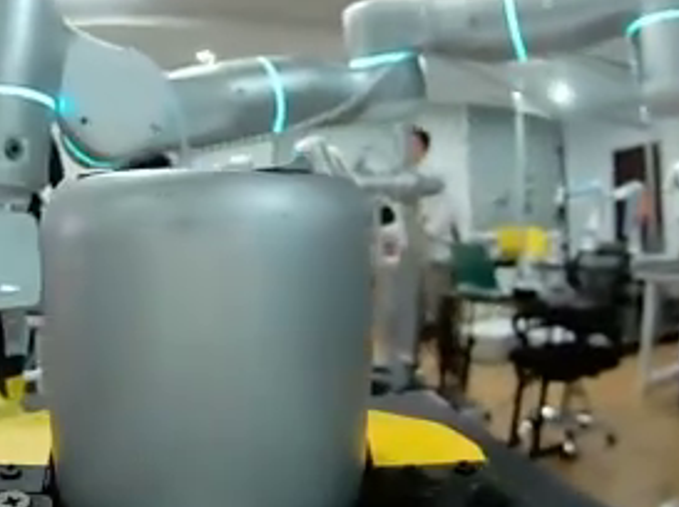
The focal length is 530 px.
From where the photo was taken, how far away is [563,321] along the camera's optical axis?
2197mm

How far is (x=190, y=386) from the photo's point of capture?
0.065 meters

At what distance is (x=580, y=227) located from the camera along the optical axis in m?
4.912

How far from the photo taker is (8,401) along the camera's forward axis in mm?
402

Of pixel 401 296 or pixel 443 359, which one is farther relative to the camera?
pixel 443 359

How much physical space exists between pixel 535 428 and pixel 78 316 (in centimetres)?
253.7

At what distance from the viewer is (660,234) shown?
4.992 meters

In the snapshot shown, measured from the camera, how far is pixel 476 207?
5.169 meters

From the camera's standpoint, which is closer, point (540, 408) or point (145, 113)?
point (145, 113)

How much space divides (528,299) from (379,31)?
1663 millimetres

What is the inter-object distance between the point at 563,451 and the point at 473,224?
3.159m

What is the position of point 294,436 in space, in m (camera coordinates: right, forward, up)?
(-0.005, 0.070, -0.025)

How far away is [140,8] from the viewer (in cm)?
331.4

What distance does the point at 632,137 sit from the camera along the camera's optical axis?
16.483ft

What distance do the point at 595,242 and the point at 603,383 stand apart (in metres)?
2.056

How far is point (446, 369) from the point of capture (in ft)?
8.792

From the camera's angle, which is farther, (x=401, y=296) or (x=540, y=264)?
(x=540, y=264)

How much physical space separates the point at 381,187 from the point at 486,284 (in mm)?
773

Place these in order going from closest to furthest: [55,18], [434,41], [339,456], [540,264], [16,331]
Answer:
[339,456], [55,18], [16,331], [434,41], [540,264]

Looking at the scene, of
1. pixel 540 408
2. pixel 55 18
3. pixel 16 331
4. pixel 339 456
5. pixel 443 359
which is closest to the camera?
pixel 339 456

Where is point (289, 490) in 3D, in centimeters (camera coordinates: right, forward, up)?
(-0.6, 7.0, -3.4)

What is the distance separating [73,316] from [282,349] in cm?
2.9

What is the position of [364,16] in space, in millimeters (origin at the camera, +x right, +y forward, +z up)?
(42, 626, 299)
